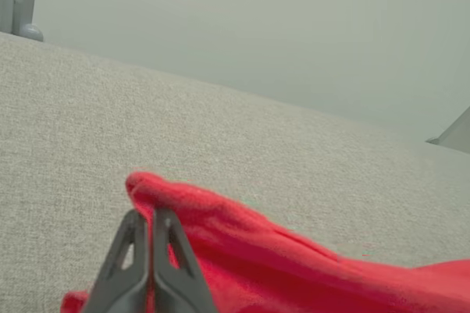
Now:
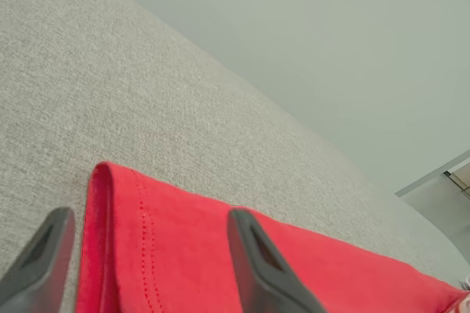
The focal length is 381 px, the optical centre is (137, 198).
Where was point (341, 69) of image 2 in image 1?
[349, 31]
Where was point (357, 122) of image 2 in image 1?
[382, 76]
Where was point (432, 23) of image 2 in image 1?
out of view
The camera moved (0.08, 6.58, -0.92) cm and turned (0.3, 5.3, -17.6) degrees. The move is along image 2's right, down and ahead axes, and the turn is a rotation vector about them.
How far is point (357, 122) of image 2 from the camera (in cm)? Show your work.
Same point in image 1: (382, 76)
Lens distortion: small
With the camera's turn undone = (382, 76) rotated by (-0.3, -5.3, 17.6) degrees = (358, 155)
Shift in y = 155 - 122 = 33 px
Pixels from centre = 155 - 198 = -43 px
Depth = (focal length × move down - pixels from centre × move ahead) / shift = (381 × 6.58 - (-43) × (-0.92)) / 33 = (2506.98 - 39.56) / 33 = 2467.42 / 33 = 74.8 cm
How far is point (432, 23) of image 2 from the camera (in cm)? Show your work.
Same point in image 1: out of view, so can't triangulate
Estimated depth ≈ 61.4 cm
